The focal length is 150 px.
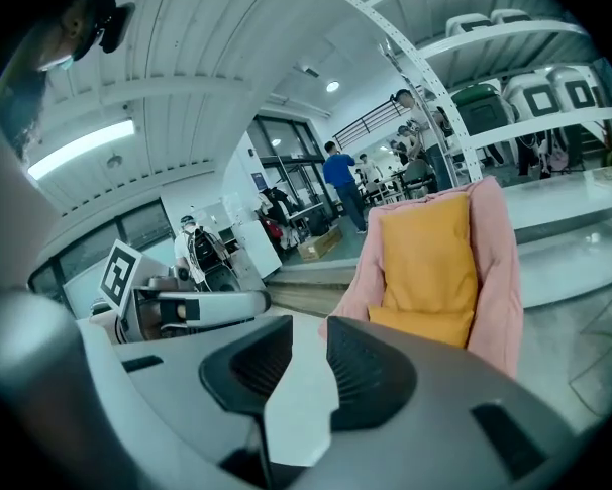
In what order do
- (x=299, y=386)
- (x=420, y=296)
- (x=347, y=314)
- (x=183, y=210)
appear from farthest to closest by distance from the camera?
(x=183, y=210)
(x=299, y=386)
(x=347, y=314)
(x=420, y=296)

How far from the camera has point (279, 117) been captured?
4.408 meters

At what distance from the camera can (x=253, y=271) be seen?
257.8 cm

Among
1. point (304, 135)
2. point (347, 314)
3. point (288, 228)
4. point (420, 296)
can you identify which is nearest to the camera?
point (420, 296)

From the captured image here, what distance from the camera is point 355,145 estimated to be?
535.1 centimetres

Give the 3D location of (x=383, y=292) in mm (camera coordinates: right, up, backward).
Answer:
(341, -211, -611)

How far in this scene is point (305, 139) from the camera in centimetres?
519.9

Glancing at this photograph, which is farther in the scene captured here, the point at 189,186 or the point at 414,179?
the point at 189,186

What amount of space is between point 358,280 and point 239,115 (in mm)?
2460

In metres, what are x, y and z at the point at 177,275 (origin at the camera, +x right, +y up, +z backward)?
(-0.165, -0.039, -0.161)

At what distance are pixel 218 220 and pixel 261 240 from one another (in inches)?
32.02

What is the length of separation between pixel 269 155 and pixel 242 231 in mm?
2886

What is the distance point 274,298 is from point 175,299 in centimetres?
213.4

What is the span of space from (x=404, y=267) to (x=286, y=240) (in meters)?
3.105

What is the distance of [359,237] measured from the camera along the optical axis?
239.8 centimetres

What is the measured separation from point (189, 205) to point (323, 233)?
8.093ft

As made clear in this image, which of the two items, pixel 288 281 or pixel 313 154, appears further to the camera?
pixel 313 154

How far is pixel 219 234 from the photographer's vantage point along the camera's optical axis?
2345 mm

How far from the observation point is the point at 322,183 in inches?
209.89

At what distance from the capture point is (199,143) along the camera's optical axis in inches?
75.37

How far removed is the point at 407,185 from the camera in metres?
2.038

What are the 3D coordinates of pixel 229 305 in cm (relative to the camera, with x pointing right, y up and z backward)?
(-7.0, -5.5, -12.6)

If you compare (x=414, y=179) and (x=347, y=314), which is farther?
(x=414, y=179)
